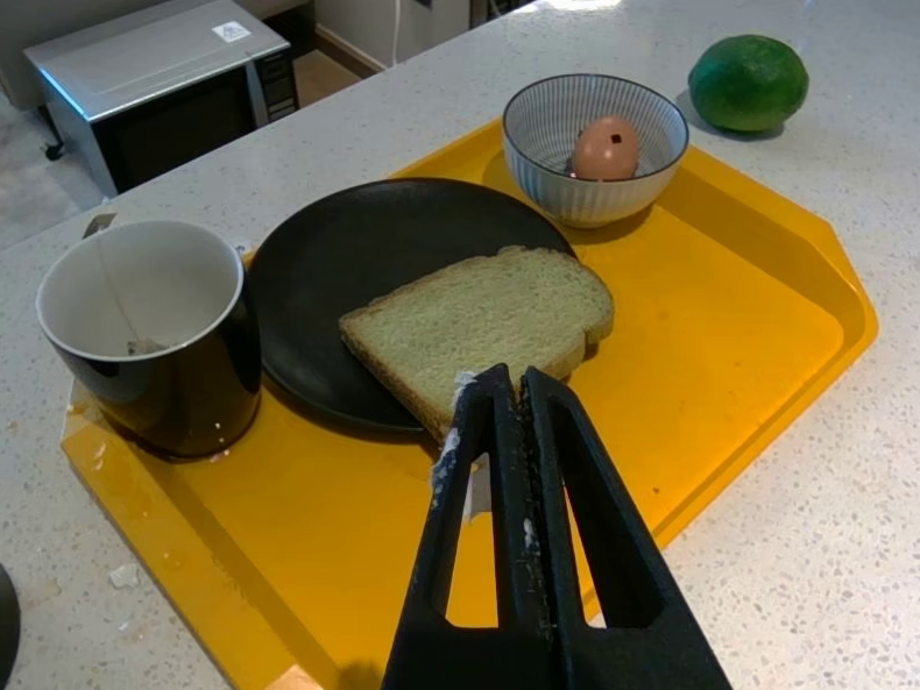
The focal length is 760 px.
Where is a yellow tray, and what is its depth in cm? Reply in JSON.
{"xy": [271, 531], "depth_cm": 37.7}
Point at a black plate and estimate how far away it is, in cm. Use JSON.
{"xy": [384, 230], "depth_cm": 48.7}
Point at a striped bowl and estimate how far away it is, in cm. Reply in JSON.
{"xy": [561, 102], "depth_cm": 50.5}
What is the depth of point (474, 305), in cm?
42.3
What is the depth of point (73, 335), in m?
0.347
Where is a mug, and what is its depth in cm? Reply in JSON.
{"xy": [142, 298], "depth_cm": 38.1}
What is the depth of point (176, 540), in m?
0.342
